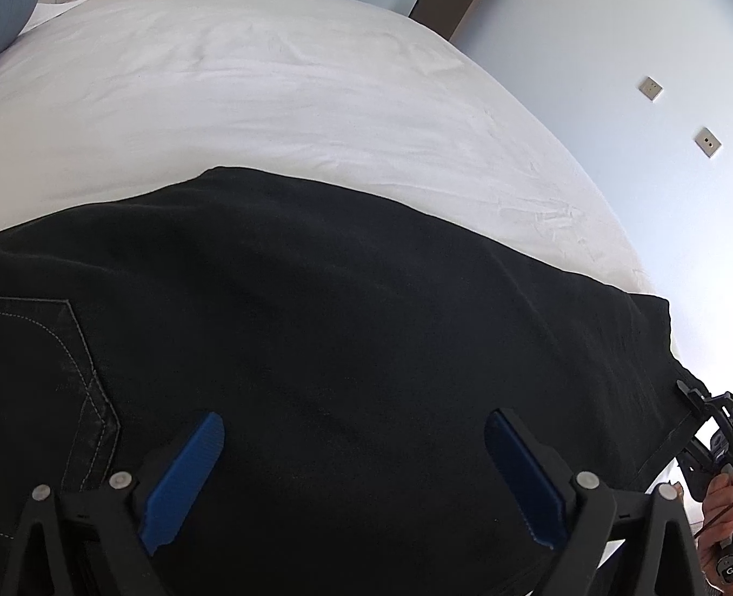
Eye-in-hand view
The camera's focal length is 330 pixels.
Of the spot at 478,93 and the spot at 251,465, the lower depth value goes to the spot at 251,465.
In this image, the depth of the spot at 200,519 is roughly 92 millimeters.
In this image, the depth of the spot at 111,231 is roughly 133 millimeters.
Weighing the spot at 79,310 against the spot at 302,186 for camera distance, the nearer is the spot at 79,310.
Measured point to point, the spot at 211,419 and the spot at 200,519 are 42 millimeters apart.
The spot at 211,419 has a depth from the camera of 101 millimeters.
